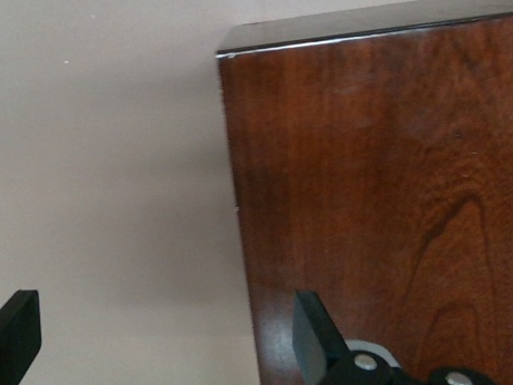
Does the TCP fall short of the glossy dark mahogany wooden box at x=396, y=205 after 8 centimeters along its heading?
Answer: Yes
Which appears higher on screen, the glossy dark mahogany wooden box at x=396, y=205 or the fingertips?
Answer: The glossy dark mahogany wooden box at x=396, y=205
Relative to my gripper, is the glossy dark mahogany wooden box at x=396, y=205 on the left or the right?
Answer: Right
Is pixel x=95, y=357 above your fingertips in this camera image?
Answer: No
